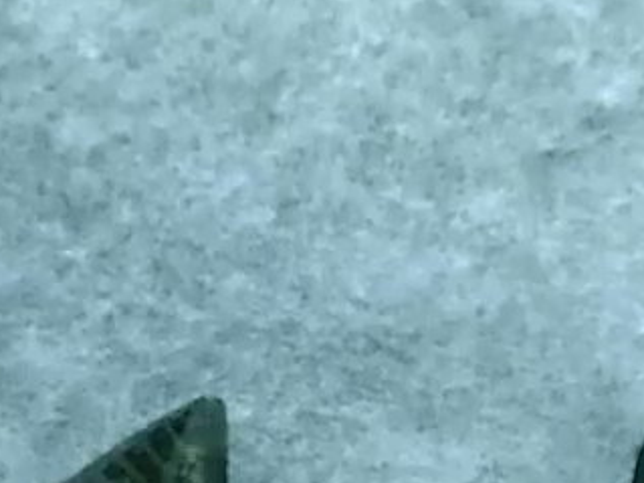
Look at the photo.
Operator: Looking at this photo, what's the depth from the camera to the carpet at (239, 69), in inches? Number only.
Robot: 4.8
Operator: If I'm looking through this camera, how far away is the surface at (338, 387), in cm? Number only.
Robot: 12.6
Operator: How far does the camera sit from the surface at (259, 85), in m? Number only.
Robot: 0.121
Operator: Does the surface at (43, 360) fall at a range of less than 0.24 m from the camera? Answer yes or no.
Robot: yes
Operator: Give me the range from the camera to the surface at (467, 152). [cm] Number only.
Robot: 12.4
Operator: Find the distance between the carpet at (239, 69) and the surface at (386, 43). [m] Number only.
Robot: 0.020
